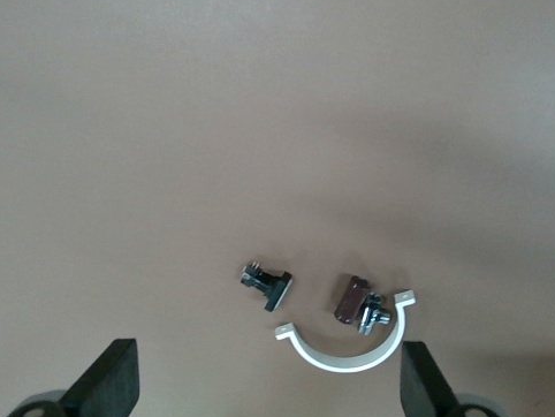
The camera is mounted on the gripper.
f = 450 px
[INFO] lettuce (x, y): No lettuce in this image
[INFO] pixel (46, 351)/pixel (545, 197) closer to camera: Pixel (545, 197)
[INFO] white clip position in the image: (347, 364)
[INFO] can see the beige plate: No
[INFO] pixel (145, 244) z distance from camera: 629 millimetres
